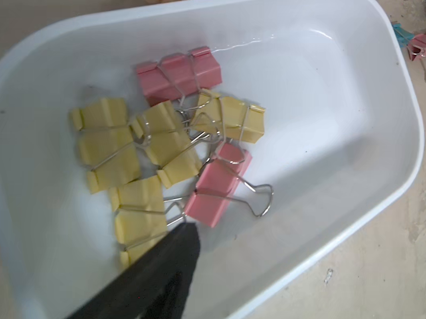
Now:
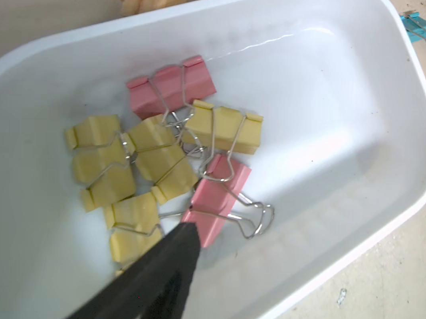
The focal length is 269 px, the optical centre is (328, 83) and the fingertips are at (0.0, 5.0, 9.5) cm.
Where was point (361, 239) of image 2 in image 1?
[348, 223]
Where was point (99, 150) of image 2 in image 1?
[111, 131]
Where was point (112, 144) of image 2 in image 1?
[125, 126]
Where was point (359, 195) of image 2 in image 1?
[348, 183]
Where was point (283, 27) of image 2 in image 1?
[286, 27]
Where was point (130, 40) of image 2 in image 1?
[153, 27]
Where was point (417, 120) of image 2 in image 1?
[401, 118]
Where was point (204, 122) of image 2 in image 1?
[212, 110]
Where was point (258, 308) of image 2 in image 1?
[255, 287]
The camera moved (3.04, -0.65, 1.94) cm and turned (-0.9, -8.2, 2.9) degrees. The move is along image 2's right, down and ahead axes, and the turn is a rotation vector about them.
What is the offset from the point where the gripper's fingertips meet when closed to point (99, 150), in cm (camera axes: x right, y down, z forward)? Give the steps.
In image 1: (111, 131)
Lens distortion: small
Corrected for the turn = (111, 131) rotated by (0.9, 8.2, -2.9) degrees = (171, 131)
Disparity in x = 171 - 99 = 72 px
Pixels from centre = 171 - 328 = -157 px
Depth = (focal length × move right - pixels from centre × move ahead) / disparity = (269 × 3.04 - (-157) × 1.94) / 72 = (817.76 - (-304.58)) / 72 = 1122.34 / 72 = 15.6 cm
Right of the camera ≈ -13.3 cm
Down from the camera ≈ 3.6 cm
From the fingertips = (right, down, depth) - fingertips = (-13.3, 3.6, 15.6) - (0.0, 5.0, 9.5) = (-13.3, -1.4, 6.1) cm
Would closing now pinch that exact spot? no
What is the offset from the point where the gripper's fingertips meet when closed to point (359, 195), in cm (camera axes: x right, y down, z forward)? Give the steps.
In image 1: (348, 183)
Lens distortion: small
Corrected for the turn = (348, 183) rotated by (0.9, 8.2, -2.9) degrees = (392, 178)
Disparity in x = 392 - 359 = 33 px
Pixels from centre = 392 - 328 = 64 px
Depth = (focal length × move right - pixels from centre × move ahead) / disparity = (269 × 3.04 - 64 × 1.94) / 33 = (817.76 - 124.16) / 33 = 693.6 / 33 = 21.0 cm
Right of the camera ≈ 2.4 cm
Down from the camera ≈ 8.2 cm
From the fingertips = (right, down, depth) - fingertips = (2.4, 8.2, 21.0) - (0.0, 5.0, 9.5) = (2.4, 3.2, 11.5) cm
Would closing now pinch that exact spot? no
